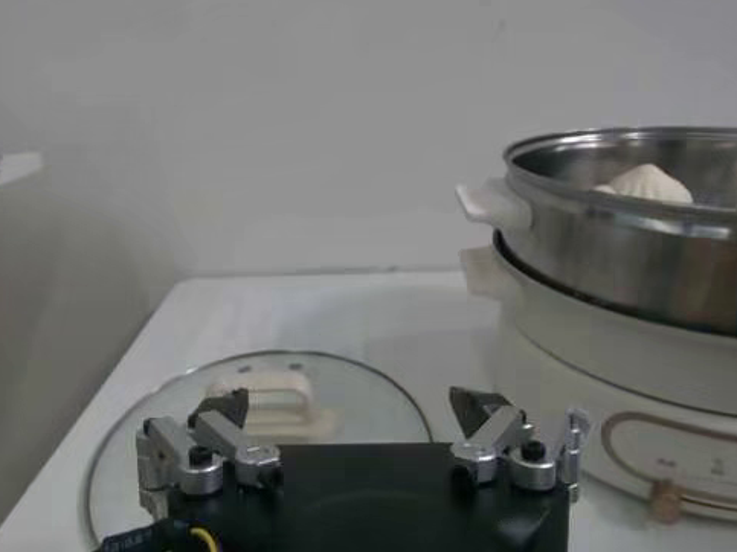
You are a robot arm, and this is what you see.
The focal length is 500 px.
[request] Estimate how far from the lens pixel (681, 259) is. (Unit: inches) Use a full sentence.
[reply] The z-distance from the camera to pixel (681, 259) is 11.5 in.
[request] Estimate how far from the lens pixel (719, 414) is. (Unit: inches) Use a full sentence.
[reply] The z-distance from the camera to pixel (719, 414) is 12.6 in.
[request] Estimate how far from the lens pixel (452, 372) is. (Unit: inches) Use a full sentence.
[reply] The z-distance from the camera to pixel (452, 372) is 20.4 in.
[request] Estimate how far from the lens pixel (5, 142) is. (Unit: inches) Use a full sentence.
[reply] The z-distance from the camera to pixel (5, 142) is 25.3 in.
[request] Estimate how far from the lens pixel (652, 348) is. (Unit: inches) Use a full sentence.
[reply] The z-distance from the camera to pixel (652, 348) is 12.6 in.
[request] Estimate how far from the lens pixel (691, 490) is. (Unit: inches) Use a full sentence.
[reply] The z-distance from the camera to pixel (691, 490) is 13.4 in.
